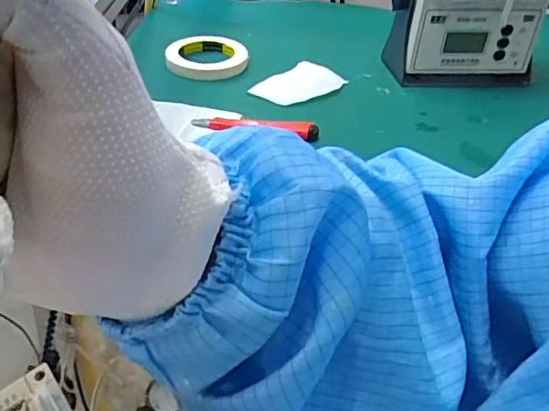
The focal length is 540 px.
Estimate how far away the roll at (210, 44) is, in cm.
72.7
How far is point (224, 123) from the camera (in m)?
0.569
